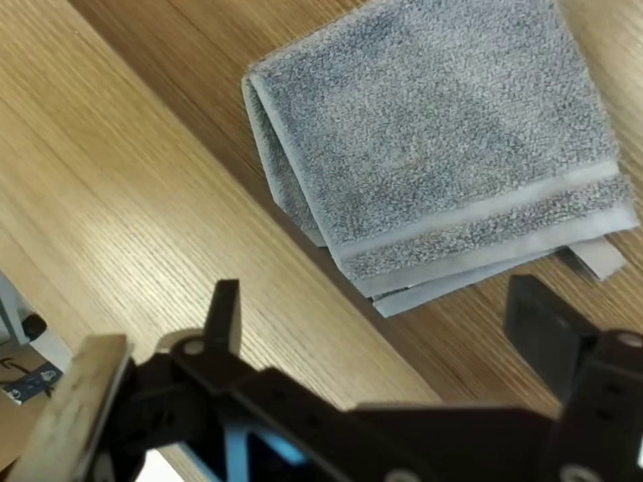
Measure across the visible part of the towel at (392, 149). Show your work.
Physical size ~ 20.3 cm
Edge pixels: (270, 189), (593, 85)
Apparent size = sqrt((593 - 270)**2 + (189 - 85)**2) = 339 px
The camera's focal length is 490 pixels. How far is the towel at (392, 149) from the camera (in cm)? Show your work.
Depth = focal length * physical size / apparent size = 490 * 20.3 / 339 = 29.3 cm
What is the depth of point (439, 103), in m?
0.301
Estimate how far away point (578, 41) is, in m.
0.279
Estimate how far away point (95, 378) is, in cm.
10.2
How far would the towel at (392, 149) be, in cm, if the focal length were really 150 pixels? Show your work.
Depth = focal length * physical size / apparent size = 150 * 20.3 / 339 = 9.0 cm
